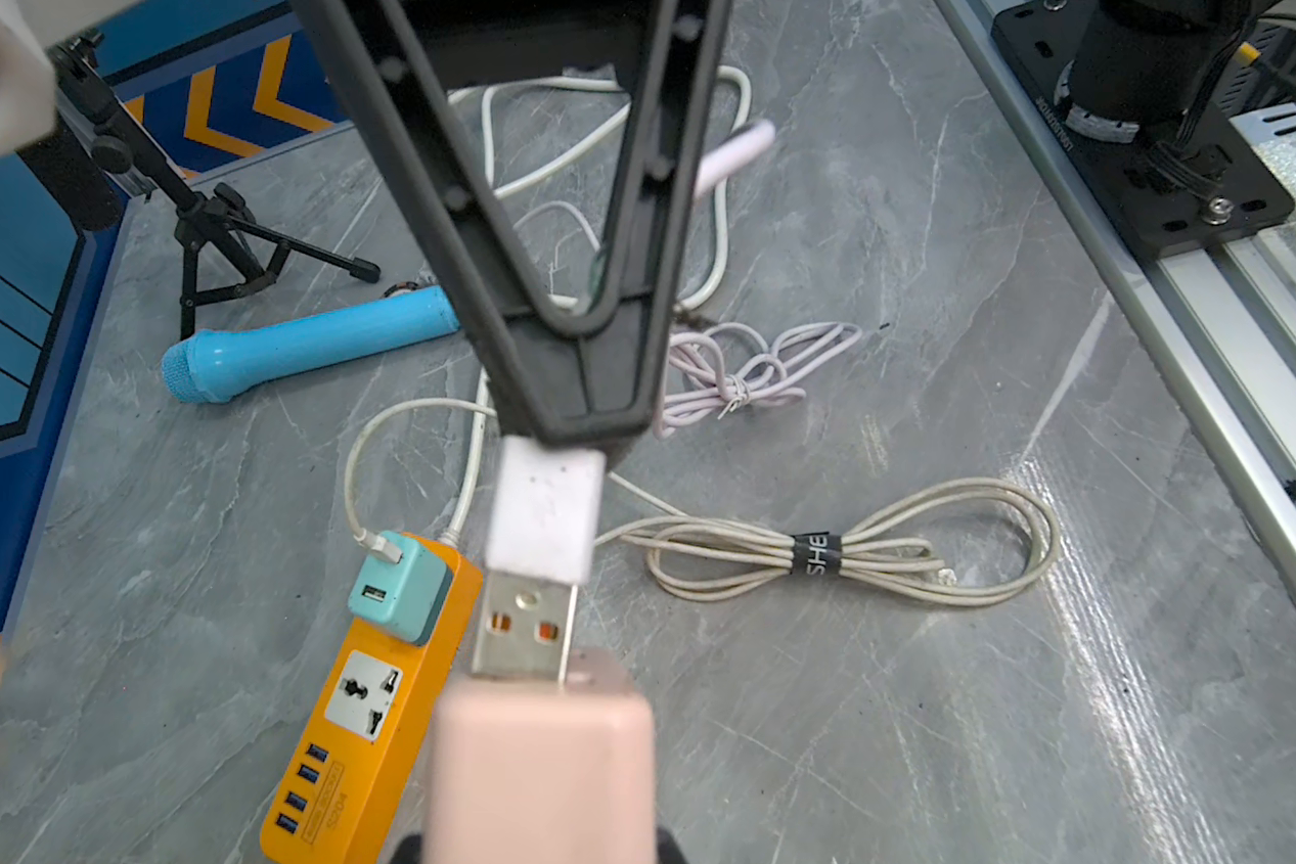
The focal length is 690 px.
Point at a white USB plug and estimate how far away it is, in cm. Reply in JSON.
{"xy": [546, 483], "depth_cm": 8.5}
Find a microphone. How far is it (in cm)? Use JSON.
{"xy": [219, 364], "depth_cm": 47.6}
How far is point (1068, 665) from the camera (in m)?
0.294
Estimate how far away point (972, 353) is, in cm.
36.1
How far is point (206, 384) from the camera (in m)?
0.479
